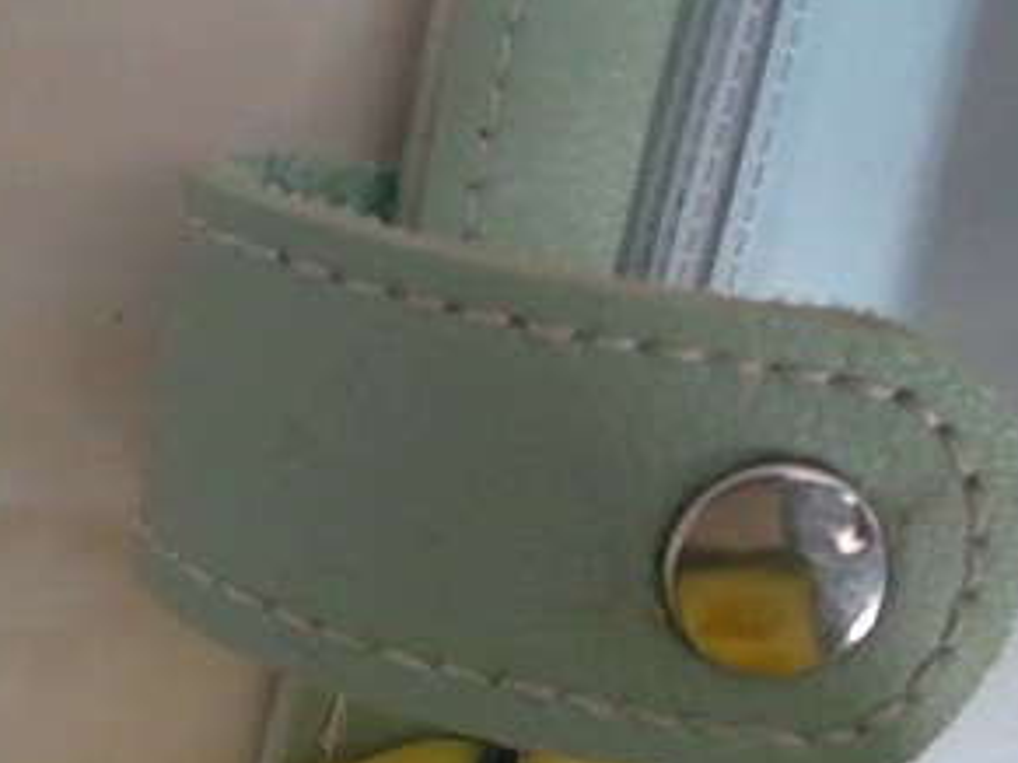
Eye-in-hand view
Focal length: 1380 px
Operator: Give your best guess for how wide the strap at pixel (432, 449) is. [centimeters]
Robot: 2.2 cm
